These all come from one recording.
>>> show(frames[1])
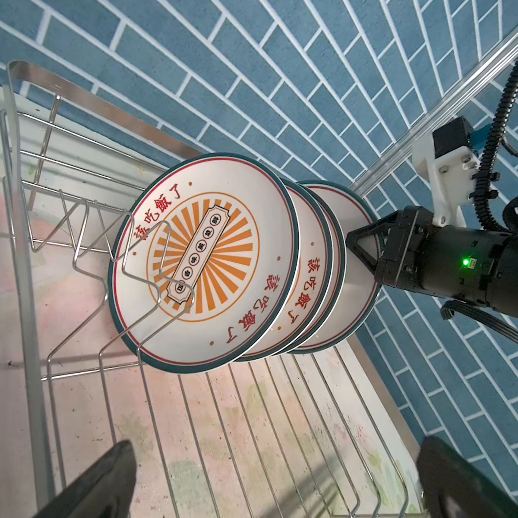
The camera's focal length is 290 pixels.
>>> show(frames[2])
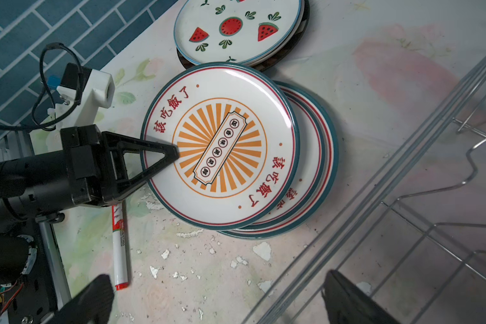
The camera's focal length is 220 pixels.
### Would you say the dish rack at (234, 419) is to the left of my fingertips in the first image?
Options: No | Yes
Yes

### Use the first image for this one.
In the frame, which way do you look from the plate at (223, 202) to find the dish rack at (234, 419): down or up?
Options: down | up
down

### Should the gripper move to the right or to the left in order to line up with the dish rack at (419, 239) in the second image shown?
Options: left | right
right

